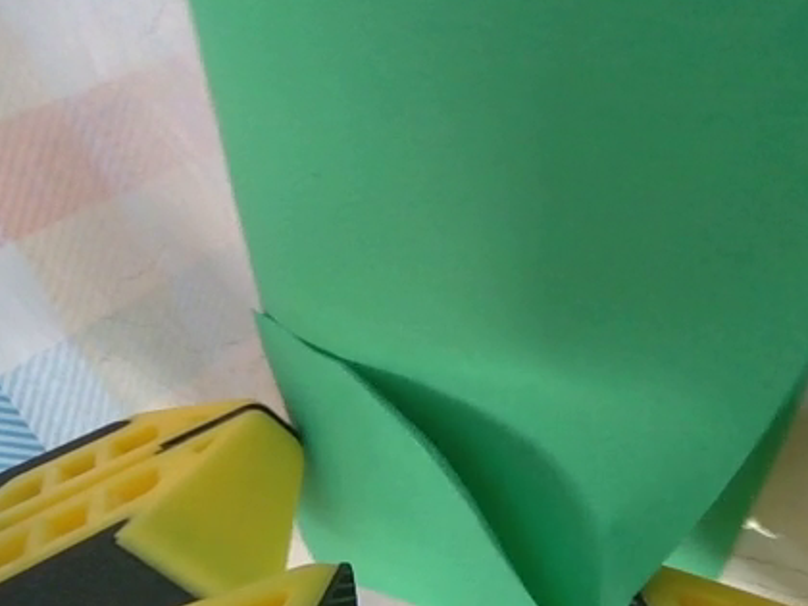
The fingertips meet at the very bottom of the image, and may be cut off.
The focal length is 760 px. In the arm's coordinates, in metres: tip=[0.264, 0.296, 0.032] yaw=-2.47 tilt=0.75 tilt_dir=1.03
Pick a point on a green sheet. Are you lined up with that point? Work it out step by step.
Green sheet: pixel (574, 120)
Where the gripper would land if lowered straight down: (570, 502)
Gap right in the image: about -0.005 m
Gap up in the image: about 0.054 m
Image right, in the arm's axes = (cos(yaw), sin(yaw)) = (cos(-2.47), sin(-2.47)) = (-0.783, -0.622)
Image up, in the arm's axes = (-sin(yaw), cos(yaw)) = (0.622, -0.783)
Move = gap right * image right + gap up * image up = -0.005 * (-0.783, -0.622) + 0.054 * (0.622, -0.783) = (0.038, -0.039) m
New position = tip + move = (0.264, 0.296) + (0.038, -0.039) = (0.302, 0.257) m
Distance to move = sqrt(0.038^2 + (-0.039)^2) = 0.054 m
Lined up (within 0.02 m)? 0.054 >= 0.02, so no
